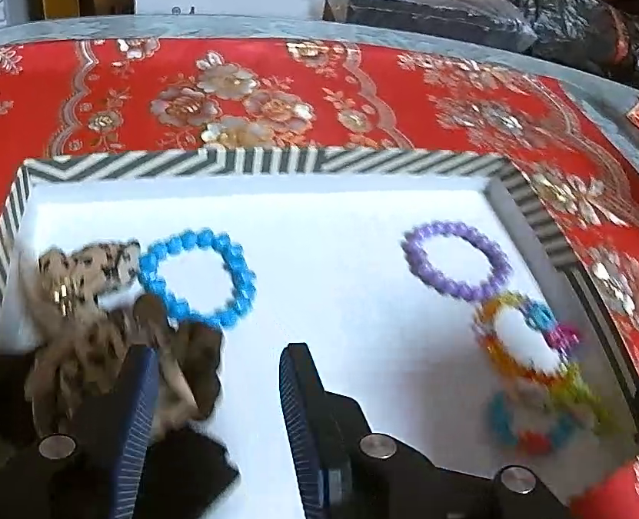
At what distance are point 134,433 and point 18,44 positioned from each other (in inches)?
17.08

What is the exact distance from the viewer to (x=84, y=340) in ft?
0.45

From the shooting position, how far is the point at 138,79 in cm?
36.5

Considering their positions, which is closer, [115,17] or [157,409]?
[157,409]

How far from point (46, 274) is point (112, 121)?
7.06 inches

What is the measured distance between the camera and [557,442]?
22.1 centimetres

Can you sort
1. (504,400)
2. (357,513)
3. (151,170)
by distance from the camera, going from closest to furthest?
(357,513), (504,400), (151,170)

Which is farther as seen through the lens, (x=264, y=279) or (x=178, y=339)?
(x=264, y=279)

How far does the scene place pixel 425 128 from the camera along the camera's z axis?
398 mm

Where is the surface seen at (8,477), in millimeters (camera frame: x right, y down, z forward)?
(-53, 41, 65)

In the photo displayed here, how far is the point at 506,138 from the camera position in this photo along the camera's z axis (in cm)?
42.4

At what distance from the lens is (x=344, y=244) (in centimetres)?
28.2

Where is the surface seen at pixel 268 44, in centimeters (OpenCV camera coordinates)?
(-4.4, -21.2, 43.1)

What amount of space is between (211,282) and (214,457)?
0.326 ft

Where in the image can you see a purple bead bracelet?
(455, 260)

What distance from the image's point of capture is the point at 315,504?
0.243 feet

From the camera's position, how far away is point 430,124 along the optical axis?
15.90 inches

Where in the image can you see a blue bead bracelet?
(198,279)

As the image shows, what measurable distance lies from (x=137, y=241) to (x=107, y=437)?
0.18 metres
